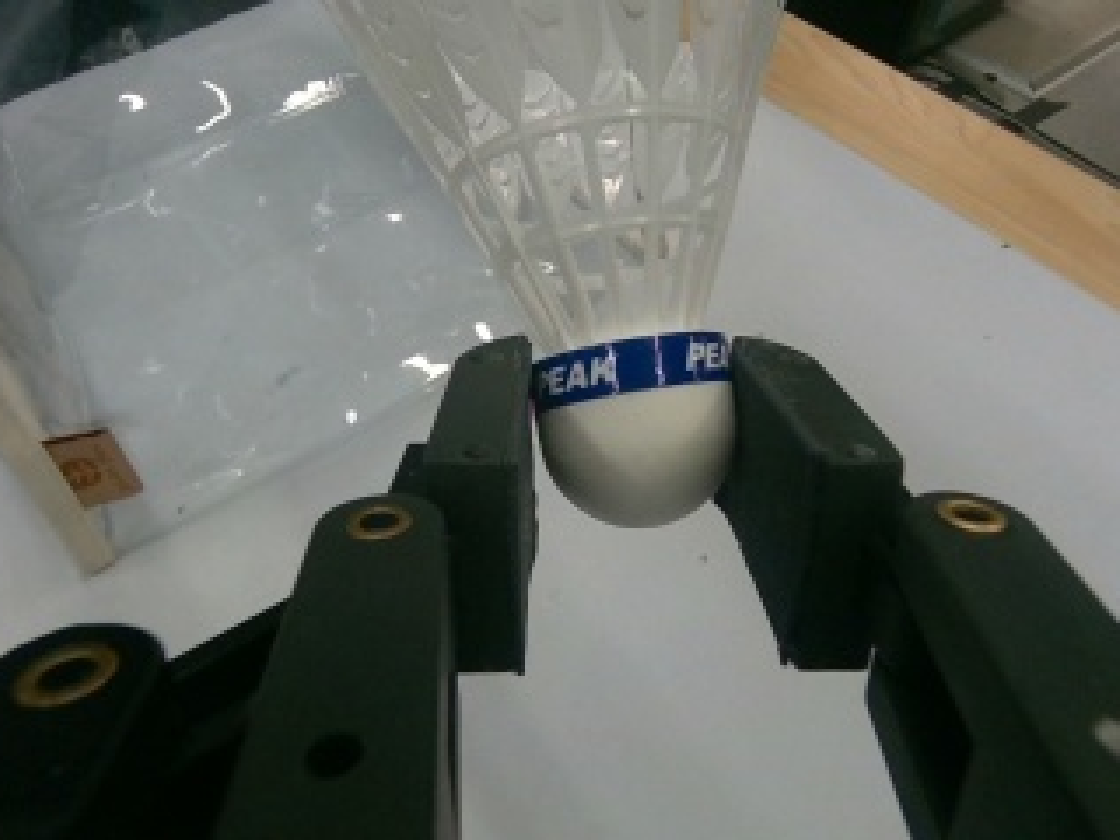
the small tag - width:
2 cm
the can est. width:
not in the image
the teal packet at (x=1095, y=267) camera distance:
not visible
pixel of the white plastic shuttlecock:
(x=617, y=229)
